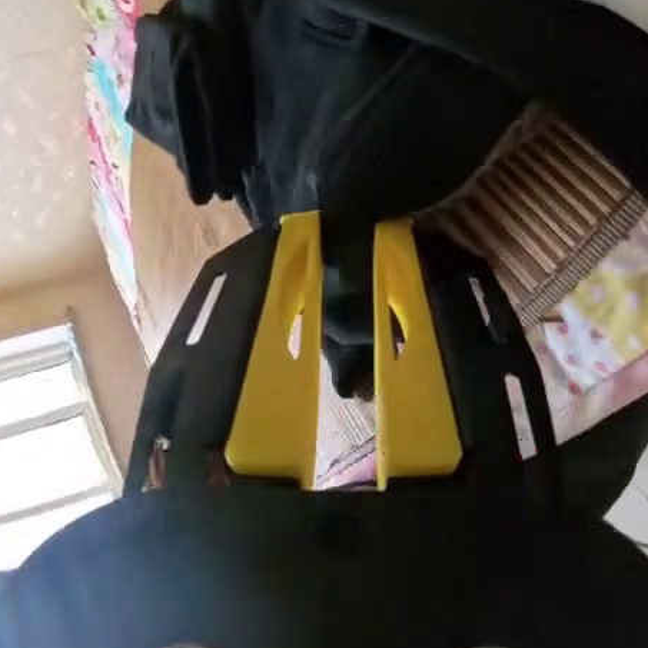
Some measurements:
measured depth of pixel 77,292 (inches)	75
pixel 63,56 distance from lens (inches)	38
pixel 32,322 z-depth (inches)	69
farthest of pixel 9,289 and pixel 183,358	pixel 9,289
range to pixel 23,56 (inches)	35
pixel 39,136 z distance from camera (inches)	47
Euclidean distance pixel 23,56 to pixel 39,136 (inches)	13
